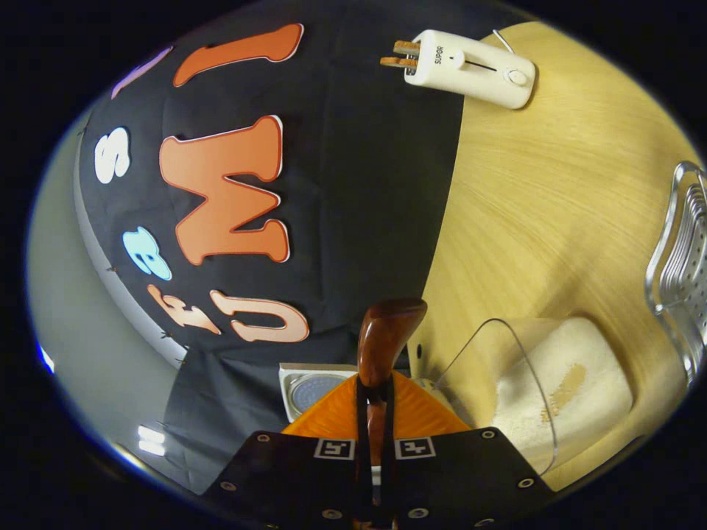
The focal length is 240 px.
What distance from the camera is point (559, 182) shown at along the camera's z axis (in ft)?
0.585

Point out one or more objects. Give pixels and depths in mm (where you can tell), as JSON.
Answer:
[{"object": "white toaster", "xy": [470, 65]}, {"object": "perforated metal holder", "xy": [691, 265]}, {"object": "wooden table", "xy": [547, 191], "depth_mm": 203}, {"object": "brown wooden spoon", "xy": [385, 335], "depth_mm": 103}]

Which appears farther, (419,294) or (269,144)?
(419,294)

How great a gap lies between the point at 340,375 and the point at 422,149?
586mm

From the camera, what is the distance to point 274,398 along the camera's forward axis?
960 mm

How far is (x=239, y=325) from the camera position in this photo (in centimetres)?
74.1

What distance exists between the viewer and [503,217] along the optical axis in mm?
312

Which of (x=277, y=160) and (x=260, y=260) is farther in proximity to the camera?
(x=260, y=260)

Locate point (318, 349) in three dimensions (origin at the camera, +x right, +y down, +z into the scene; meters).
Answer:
(-0.137, 0.359, 0.833)

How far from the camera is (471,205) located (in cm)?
41.3

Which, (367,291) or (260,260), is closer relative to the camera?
(260,260)

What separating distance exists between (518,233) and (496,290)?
4.57 inches

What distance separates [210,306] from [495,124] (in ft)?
3.079

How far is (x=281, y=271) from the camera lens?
60.2cm

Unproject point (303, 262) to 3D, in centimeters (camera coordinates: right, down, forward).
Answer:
(-12.6, -0.8, 58.9)

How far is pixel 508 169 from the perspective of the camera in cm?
27.9

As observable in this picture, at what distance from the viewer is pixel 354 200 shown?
493 mm

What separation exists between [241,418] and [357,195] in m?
1.205
